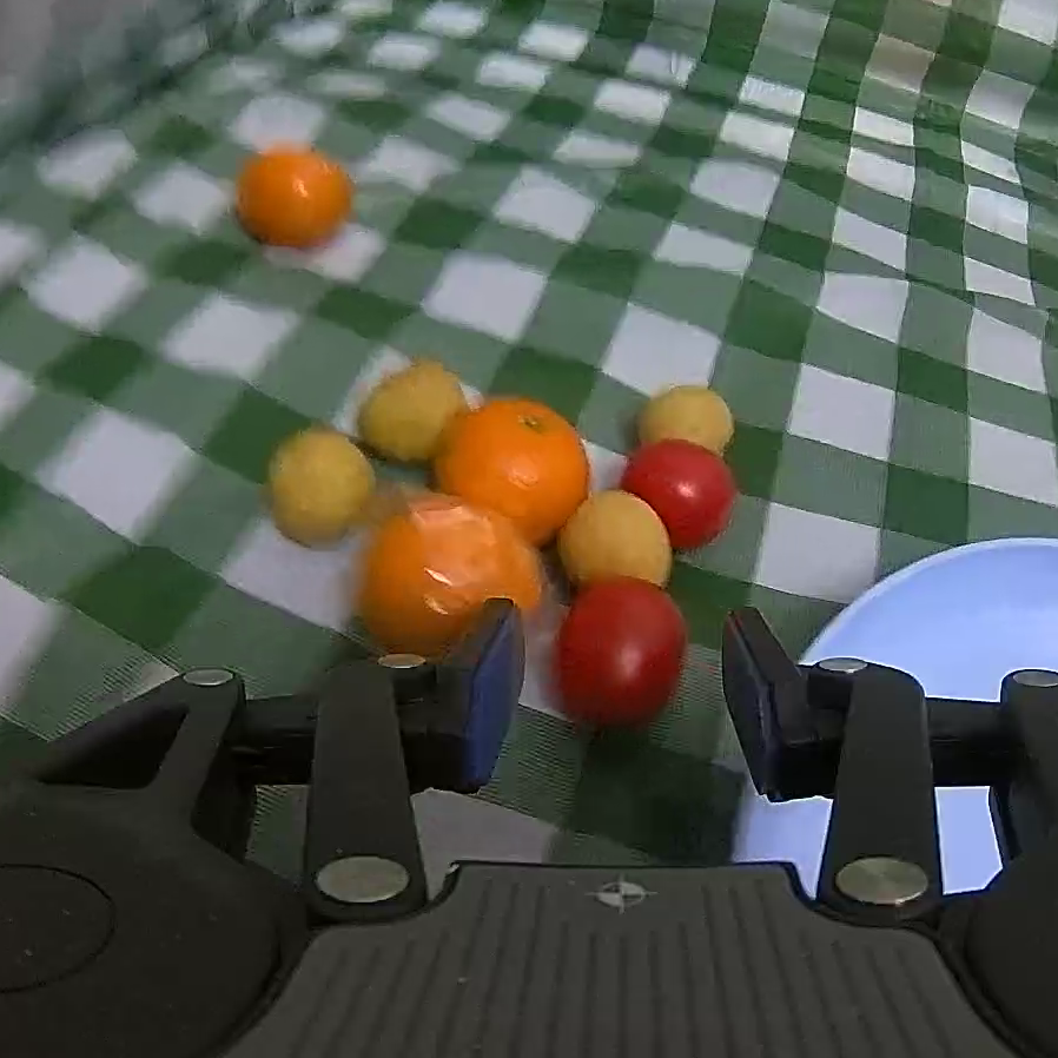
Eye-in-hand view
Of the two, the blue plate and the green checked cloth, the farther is the green checked cloth.
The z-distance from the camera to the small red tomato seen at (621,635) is seventeen centimetres.
